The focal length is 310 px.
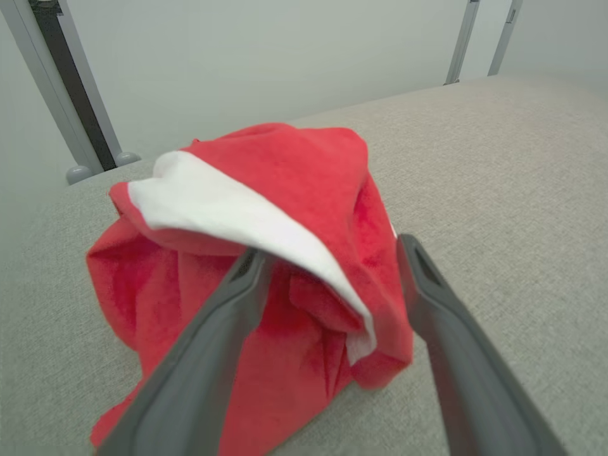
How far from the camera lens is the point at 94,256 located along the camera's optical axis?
0.157m

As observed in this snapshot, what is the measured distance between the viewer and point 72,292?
225mm

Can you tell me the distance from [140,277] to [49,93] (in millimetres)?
500

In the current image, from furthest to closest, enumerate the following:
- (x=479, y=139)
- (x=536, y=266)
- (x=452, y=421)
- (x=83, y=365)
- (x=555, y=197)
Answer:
(x=479, y=139) → (x=555, y=197) → (x=536, y=266) → (x=83, y=365) → (x=452, y=421)

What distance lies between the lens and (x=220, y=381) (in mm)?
70

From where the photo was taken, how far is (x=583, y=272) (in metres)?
0.210

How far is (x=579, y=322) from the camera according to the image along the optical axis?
0.597ft

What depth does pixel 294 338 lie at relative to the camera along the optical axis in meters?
0.125

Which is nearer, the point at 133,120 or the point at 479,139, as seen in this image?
the point at 479,139

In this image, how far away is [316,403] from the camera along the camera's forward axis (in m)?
0.133

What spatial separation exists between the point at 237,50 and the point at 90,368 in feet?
1.945

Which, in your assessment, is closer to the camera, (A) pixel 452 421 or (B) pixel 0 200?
(A) pixel 452 421

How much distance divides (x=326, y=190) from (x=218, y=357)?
0.057 meters

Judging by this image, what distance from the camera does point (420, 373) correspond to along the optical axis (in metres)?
0.163

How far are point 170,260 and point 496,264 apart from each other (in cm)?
21.5

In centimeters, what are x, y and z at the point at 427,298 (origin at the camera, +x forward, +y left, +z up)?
(7.4, -3.1, -1.8)

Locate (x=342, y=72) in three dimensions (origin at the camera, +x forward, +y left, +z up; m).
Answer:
(0.767, -0.098, 0.393)

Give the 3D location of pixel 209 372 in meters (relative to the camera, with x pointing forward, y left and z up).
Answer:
(0.066, 0.019, -0.030)

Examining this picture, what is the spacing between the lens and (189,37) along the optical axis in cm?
54.6

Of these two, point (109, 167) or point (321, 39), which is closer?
point (109, 167)

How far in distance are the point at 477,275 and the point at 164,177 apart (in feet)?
0.663

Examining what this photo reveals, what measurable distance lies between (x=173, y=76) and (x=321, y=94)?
34.7 centimetres

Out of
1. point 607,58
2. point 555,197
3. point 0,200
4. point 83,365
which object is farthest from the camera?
point 607,58
